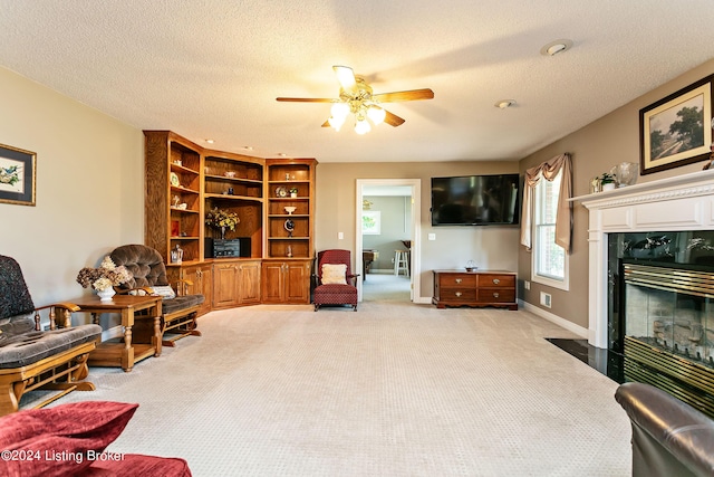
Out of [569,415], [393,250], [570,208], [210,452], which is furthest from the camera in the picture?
[393,250]

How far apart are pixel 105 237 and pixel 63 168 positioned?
88 cm

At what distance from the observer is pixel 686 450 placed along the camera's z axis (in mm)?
973

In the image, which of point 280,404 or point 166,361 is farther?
point 166,361

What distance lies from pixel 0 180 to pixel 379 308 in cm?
463

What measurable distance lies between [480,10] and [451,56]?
0.49m

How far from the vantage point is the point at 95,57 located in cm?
254

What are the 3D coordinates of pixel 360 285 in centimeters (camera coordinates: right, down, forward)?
(7, 85, 609)

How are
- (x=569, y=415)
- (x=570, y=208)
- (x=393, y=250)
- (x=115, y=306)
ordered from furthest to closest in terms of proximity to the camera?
(x=393, y=250), (x=570, y=208), (x=115, y=306), (x=569, y=415)

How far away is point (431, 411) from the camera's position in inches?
88.5

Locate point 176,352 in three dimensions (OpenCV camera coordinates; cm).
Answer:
(-184, 116, 343)

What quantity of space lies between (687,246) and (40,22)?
190 inches

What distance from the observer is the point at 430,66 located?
8.56 ft

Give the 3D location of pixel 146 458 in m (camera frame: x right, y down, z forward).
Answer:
(-0.56, 0.58, 0.89)

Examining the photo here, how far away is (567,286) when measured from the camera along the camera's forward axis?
436 cm

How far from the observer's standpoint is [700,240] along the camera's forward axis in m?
2.54

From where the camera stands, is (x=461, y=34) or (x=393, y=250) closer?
(x=461, y=34)

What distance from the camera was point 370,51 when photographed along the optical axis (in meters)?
2.42

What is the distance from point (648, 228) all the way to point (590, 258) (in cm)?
86

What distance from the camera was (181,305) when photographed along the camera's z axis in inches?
145

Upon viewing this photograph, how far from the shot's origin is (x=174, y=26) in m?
2.15

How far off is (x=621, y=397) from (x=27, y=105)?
15.0 ft

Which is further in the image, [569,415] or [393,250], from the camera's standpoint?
[393,250]
